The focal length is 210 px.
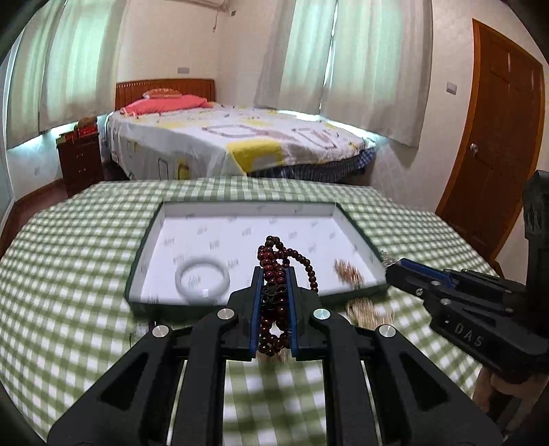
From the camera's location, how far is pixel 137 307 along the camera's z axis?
174 mm

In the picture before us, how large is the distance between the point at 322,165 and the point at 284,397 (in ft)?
3.145

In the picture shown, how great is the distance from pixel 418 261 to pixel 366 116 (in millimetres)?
1492

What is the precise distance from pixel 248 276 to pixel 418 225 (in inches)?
18.05

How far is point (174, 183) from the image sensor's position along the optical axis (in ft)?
1.532

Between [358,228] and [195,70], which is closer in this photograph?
[358,228]

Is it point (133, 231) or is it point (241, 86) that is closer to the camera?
point (133, 231)

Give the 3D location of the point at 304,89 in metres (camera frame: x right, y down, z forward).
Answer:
(0.268, -1.199, 1.643)

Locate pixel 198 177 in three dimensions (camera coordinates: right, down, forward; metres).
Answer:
(-0.243, -0.141, 0.636)

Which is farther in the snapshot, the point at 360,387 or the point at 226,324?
the point at 226,324

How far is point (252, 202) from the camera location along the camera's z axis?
373 millimetres

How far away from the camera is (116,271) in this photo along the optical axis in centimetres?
22.7

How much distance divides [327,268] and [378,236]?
0.166 metres

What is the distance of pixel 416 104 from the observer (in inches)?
44.79

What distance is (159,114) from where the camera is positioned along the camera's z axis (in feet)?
4.663

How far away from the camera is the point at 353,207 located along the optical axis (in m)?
0.469

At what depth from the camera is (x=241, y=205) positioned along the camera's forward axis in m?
0.371
